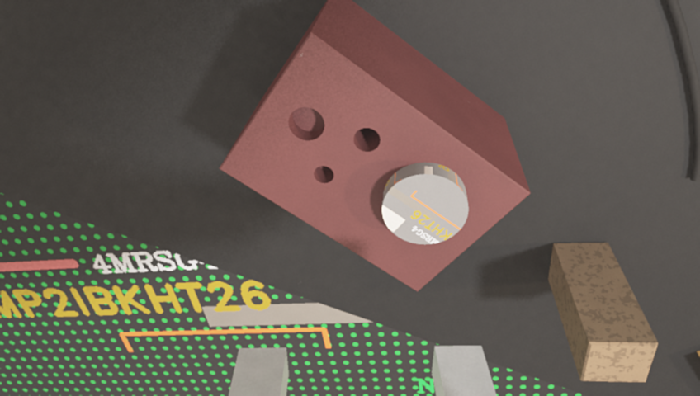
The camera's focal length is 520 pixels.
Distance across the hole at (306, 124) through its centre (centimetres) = 1.2
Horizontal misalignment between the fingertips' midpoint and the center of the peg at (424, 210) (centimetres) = 2.2
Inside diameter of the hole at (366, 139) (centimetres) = 0.9
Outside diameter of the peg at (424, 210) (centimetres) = 2.9
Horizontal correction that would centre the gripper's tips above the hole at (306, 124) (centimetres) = 4.6
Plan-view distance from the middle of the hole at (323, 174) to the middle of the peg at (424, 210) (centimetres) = 3.7
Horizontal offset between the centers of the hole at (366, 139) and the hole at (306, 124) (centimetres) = 2.1
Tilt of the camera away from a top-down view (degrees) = 34
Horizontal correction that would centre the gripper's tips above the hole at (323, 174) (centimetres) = 2.7
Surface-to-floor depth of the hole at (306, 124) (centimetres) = 0.7
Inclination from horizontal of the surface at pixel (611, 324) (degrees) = 90
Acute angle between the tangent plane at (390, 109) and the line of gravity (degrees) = 90
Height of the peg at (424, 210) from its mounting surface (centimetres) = 0.8
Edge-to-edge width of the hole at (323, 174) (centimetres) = 0.7
